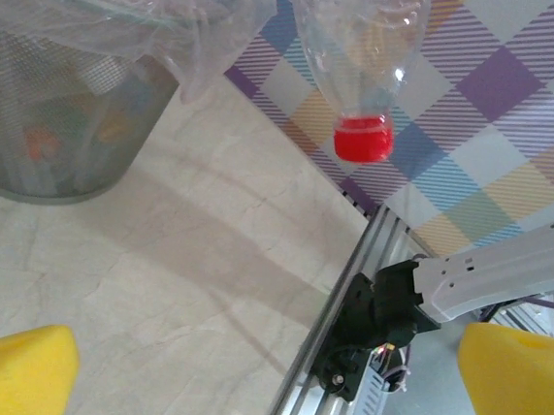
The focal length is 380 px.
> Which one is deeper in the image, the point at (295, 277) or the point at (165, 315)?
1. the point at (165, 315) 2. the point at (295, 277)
2
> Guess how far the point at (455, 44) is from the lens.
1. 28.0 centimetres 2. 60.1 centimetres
2
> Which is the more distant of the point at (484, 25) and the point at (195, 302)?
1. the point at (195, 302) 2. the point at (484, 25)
2
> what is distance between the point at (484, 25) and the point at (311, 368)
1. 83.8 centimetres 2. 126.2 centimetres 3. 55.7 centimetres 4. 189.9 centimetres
3
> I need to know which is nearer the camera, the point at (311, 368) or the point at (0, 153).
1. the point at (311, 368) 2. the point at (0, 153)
2
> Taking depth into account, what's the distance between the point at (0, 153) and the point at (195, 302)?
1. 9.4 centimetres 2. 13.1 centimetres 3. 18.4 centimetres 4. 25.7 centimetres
4
